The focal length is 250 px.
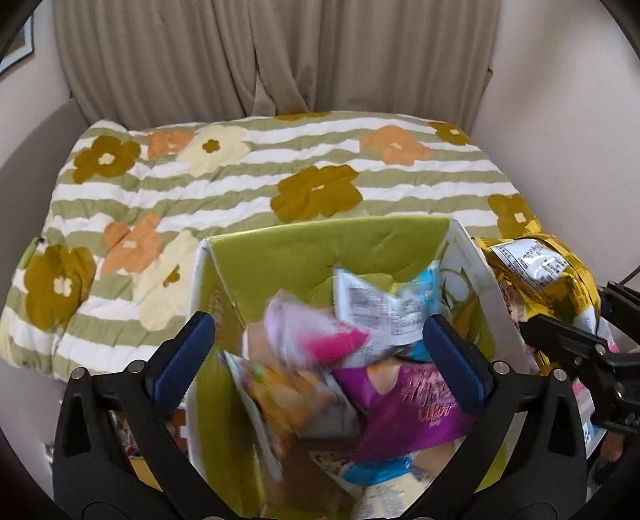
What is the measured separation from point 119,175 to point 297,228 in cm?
94.2

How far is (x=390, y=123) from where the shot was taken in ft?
3.542

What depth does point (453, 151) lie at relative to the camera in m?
1.014

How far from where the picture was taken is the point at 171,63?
684 millimetres

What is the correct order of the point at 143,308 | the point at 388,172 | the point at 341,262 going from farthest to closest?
1. the point at 388,172
2. the point at 143,308
3. the point at 341,262

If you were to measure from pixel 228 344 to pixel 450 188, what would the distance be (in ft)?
3.090

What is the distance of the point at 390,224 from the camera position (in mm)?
258

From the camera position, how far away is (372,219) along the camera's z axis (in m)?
0.252

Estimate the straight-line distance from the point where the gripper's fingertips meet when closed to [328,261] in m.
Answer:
0.146

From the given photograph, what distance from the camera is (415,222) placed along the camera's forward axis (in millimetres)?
260

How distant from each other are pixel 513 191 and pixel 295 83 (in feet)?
3.674

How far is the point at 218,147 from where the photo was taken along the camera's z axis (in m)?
0.893

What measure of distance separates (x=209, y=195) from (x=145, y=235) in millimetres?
262

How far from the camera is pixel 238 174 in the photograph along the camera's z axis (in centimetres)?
83.5

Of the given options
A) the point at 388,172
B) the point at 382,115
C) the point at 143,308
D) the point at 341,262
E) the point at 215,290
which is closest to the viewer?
the point at 215,290

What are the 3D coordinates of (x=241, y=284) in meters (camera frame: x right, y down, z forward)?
(-0.088, 0.040, 0.260)

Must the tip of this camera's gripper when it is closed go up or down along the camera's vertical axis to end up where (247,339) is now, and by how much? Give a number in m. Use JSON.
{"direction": "down", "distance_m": 0.080}

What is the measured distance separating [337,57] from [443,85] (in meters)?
0.626

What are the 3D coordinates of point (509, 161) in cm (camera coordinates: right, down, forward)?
(101.9, -46.8, 98.7)

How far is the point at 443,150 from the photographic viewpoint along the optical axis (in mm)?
1009

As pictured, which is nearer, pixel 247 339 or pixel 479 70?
pixel 247 339

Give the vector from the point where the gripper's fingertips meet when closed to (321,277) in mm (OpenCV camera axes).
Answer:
(1, 0, 157)

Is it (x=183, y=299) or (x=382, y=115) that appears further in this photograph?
(x=382, y=115)

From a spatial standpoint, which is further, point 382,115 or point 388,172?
point 382,115

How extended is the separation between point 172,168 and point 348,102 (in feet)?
2.897

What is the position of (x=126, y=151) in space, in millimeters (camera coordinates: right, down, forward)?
(-854, -426, 765)

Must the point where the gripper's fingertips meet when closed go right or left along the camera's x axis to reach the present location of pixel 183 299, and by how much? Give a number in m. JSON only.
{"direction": "left", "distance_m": 0.340}
